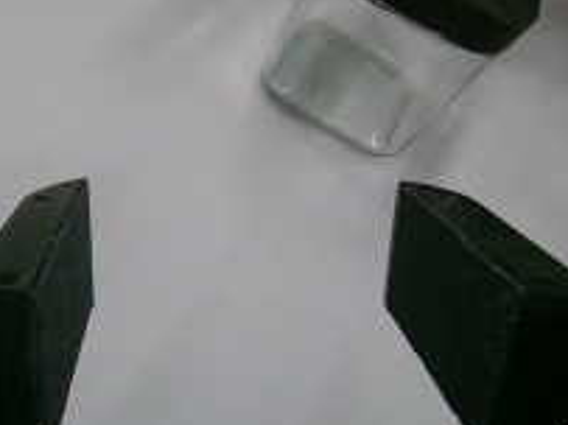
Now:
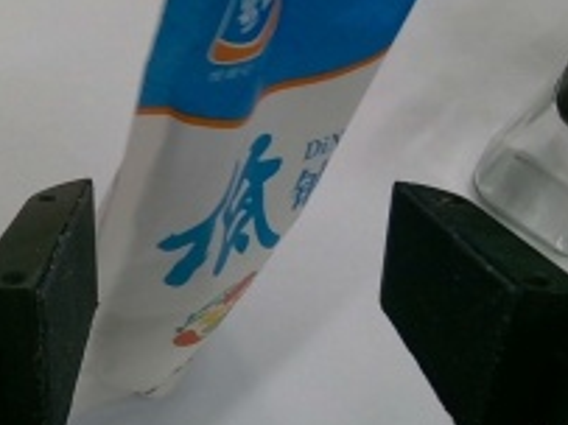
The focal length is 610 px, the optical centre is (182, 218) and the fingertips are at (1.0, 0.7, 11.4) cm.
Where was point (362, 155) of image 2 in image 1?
[115, 56]
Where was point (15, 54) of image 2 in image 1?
out of view
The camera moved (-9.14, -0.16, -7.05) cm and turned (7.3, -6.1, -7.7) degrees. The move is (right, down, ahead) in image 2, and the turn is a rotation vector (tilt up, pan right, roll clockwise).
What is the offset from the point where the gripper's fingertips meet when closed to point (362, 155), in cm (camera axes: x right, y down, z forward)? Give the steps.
Match in image 1: (115, 56)
Lens distortion: small
With the camera's turn undone = (115, 56) rotated by (-7.3, 6.1, 7.7) degrees = (197, 134)
Disparity in x = 197 - 362 = -165 px
Pixels from centre = 197 - 182 = 15 px
Depth = (focal length * move right - pixels from centre * move ahead) / disparity = (610 * (-9.14) - 15 * (-7.05)) / (-165) = (-5575.4 - (-105.75)) / (-165) = -5469.65 / (-165) = 33.1 cm
Right of the camera = (x - centre x) * depth / focal length = (362 - 182) * 33.1 / 610 = 9.8 cm
Down from the camera = (y - centre y) * depth / focal length = (155 - 218) * 33.1 / 610 = -3.4 cm
Offset = (right, down, depth) - fingertips = (9.8, -3.4, 33.1) - (1.0, 0.7, 11.4) = (8.8, -4.1, 21.7) cm
Would closing now pinch that exact spot? no
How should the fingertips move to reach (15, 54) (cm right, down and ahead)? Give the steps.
Match in image 1: out of view, so can't triangulate
Estimated depth ≈ 30.5 cm
Right of the camera = (x - centre x) * depth / focal length = (15 - 182) * 30.5 / 610 = -8.3 cm
Down from the camera = (y - centre y) * depth / focal length = (54 - 218) * 30.5 / 610 = -8.2 cm
Offset = (right, down, depth) - fingertips = (-8.3, -8.2, 30.5) - (1.0, 0.7, 11.4) = (-9.3, -8.9, 19.1) cm
Would closing now pinch that exact spot? no
